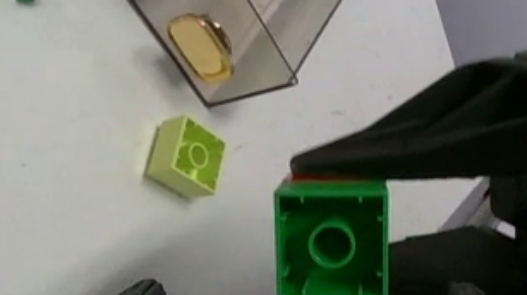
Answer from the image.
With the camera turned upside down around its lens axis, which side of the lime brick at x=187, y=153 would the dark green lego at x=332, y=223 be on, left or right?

Left

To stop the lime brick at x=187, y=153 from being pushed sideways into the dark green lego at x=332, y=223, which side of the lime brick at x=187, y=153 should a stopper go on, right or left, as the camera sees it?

Right

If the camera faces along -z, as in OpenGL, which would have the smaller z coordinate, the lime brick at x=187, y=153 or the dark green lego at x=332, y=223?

The lime brick

